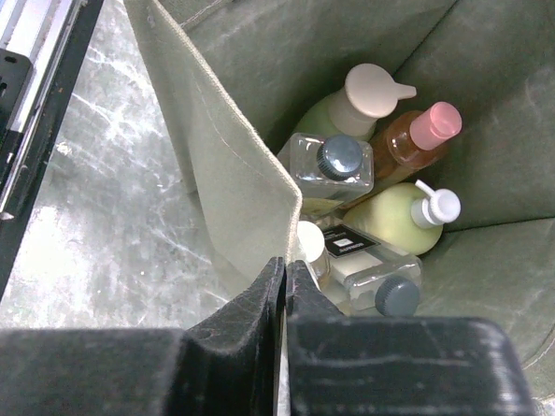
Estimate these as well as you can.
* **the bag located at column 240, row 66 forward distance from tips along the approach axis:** 16 centimetres
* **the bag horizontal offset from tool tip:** 4 centimetres left
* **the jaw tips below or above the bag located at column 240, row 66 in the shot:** below
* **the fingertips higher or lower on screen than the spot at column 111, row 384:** higher
